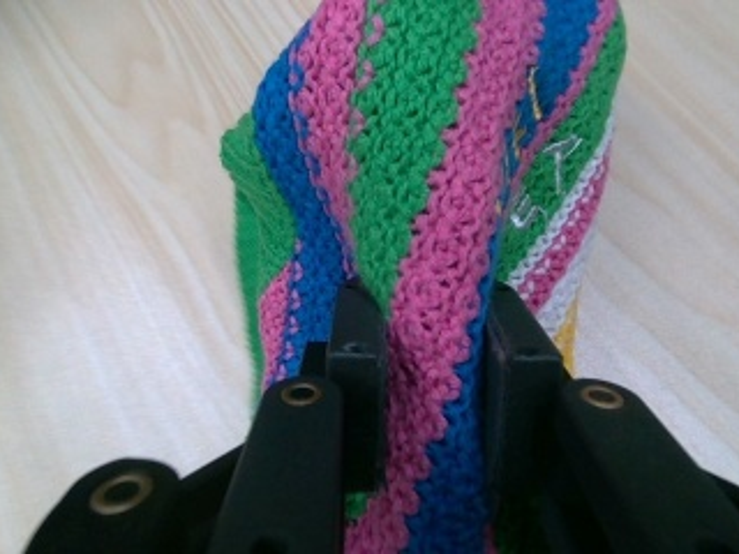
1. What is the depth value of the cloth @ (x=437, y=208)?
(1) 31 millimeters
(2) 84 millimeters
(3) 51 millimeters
2
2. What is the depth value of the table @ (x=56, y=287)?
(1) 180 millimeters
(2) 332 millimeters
1
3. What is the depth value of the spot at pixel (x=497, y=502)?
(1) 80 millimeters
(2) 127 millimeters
1
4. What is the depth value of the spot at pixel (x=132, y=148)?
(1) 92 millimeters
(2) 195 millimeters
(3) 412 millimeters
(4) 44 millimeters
2
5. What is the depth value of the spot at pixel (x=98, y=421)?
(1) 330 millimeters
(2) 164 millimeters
2
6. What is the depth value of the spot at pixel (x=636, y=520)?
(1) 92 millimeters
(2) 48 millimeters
2
